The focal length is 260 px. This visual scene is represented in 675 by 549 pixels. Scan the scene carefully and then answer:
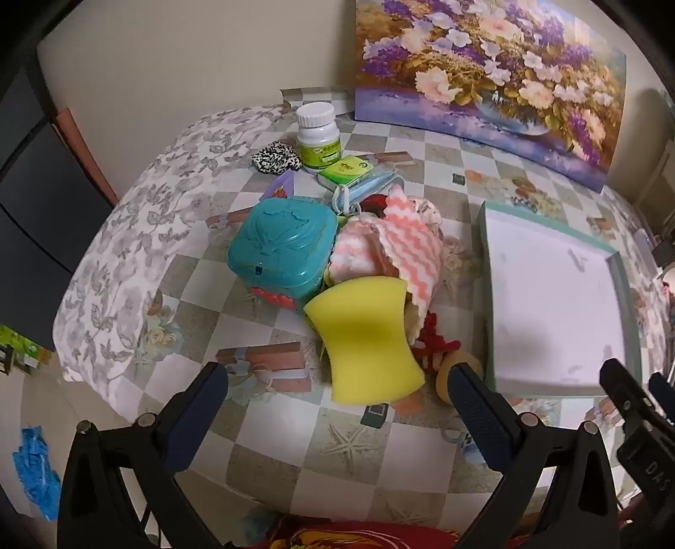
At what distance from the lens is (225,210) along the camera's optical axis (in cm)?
34.1

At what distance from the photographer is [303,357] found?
0.238m

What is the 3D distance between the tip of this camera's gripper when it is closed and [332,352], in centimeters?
6.0

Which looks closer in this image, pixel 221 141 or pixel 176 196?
pixel 176 196

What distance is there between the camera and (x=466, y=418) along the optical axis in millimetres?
83

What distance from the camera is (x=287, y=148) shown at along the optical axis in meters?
0.347

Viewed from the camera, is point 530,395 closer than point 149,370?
Yes

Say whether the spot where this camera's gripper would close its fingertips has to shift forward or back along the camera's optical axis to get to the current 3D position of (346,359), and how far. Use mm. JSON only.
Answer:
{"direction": "forward", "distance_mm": 58}

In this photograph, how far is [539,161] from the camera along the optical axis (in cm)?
35.4

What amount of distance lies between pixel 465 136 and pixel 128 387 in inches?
26.57

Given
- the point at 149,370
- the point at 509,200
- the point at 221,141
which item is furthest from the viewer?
the point at 221,141

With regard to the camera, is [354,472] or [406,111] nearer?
[354,472]

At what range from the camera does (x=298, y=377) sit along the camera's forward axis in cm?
22.9

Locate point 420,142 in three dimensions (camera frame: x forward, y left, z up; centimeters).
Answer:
(38.4, -14.7, 25.8)

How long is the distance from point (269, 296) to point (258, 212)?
7.4cm

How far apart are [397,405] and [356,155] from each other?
359 mm

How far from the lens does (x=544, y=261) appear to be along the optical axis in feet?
0.851

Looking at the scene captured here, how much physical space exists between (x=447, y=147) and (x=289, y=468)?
1.680ft

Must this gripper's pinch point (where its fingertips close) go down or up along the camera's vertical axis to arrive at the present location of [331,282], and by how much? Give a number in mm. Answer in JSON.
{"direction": "up", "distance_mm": 41}

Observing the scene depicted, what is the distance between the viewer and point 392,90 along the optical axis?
14.39 inches

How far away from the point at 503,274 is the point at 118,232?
2.083 feet

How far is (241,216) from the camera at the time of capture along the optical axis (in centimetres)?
33.1

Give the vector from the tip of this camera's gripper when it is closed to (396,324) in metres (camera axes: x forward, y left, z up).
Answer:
(0.053, -0.044, 0.009)

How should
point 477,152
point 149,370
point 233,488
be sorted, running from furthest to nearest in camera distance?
point 477,152 → point 149,370 → point 233,488

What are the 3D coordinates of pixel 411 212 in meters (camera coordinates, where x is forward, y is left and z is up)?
(0.242, -0.074, 0.077)

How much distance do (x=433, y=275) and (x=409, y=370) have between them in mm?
79

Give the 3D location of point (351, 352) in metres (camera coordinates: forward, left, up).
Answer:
(0.188, -0.011, -0.047)
